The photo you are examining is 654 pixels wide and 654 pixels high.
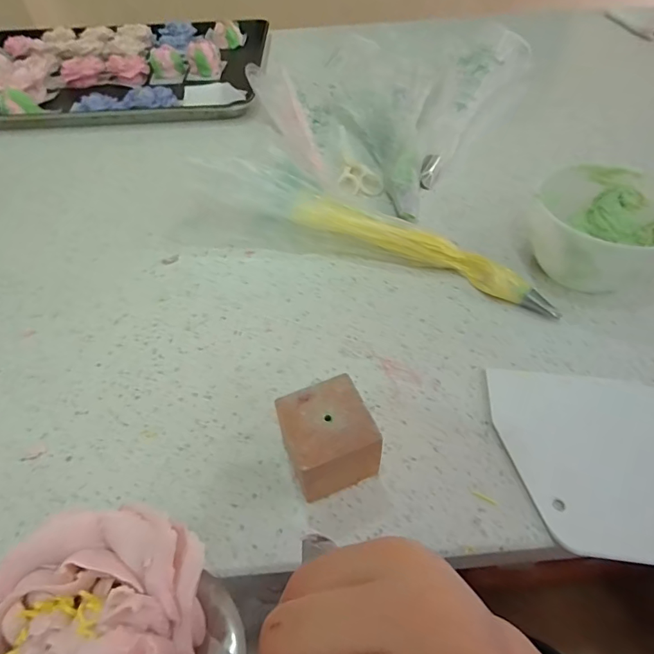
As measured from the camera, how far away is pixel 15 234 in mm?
479

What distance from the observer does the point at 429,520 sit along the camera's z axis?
0.884 feet

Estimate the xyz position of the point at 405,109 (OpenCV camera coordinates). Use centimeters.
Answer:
(10.2, -28.4, 57.7)

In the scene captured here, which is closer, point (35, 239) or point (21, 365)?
point (21, 365)

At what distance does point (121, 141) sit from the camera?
1.974 ft

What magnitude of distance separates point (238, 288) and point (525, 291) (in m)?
0.252

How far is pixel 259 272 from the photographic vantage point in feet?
1.386

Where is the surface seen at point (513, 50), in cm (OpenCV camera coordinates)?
(28.2, -41.8, 66.9)

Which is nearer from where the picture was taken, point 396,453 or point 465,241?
point 396,453

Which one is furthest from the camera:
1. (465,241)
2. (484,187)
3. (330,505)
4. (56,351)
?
(484,187)

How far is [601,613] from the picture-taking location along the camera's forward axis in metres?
1.002

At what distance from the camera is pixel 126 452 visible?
1.003 feet

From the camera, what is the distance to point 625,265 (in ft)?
1.115

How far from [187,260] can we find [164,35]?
0.651 meters

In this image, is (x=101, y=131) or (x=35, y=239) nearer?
(x=35, y=239)

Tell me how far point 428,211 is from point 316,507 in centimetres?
34.0

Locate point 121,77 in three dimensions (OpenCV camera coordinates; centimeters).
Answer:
(-33.6, -40.8, 72.3)

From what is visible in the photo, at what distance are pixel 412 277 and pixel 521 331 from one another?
0.106 meters

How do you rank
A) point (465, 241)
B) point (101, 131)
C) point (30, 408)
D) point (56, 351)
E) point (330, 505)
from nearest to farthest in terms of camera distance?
point (330, 505) < point (30, 408) < point (56, 351) < point (465, 241) < point (101, 131)

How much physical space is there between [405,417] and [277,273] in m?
0.187

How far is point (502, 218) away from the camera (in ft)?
1.556

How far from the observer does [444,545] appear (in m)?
0.259

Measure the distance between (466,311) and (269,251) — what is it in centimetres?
20.2
